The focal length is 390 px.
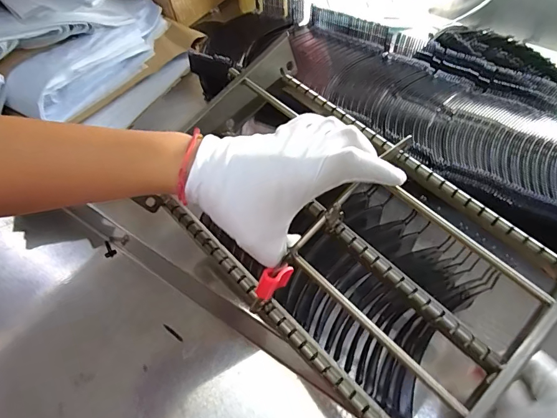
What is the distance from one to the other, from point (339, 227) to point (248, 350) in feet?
0.91

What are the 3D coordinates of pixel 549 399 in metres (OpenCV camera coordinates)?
(0.170, 0.119, 0.241)

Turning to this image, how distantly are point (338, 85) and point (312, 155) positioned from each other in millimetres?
347

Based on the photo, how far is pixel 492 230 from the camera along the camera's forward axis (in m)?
0.30

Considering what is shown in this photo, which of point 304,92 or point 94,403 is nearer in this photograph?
point 304,92

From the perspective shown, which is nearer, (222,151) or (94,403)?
(222,151)

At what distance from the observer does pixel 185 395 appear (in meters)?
0.51

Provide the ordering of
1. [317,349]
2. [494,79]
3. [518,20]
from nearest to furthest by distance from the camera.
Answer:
[317,349] < [494,79] < [518,20]

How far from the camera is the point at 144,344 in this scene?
537 mm

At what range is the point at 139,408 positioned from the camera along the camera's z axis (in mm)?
504

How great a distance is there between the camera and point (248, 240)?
277mm

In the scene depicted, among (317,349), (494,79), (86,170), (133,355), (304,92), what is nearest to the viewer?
(86,170)

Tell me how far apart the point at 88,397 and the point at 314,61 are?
1.820 ft

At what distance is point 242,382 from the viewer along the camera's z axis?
505mm

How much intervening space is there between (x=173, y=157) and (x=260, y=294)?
4.56 inches

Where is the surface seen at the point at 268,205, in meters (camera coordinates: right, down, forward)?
(-0.006, -0.002, 0.269)

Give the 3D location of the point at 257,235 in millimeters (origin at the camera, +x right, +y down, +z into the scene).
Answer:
(-14, 18, 275)

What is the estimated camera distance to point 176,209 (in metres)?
0.37

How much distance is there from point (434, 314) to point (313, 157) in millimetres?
149

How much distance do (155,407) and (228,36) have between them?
534mm

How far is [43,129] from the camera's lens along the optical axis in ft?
0.88

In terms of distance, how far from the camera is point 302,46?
1.881ft

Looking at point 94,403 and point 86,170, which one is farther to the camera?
point 94,403
